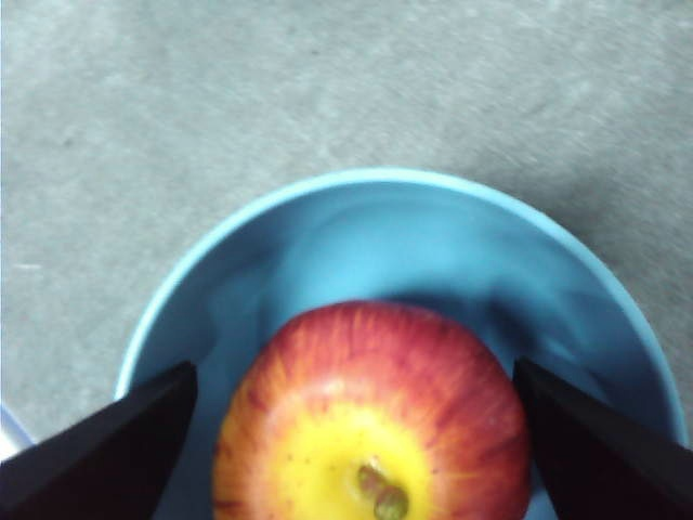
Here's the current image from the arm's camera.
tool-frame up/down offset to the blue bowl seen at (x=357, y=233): 3 centimetres up
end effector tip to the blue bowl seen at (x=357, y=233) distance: 4 centimetres
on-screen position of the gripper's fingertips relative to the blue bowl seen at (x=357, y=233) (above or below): below
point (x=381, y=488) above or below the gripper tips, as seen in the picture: below
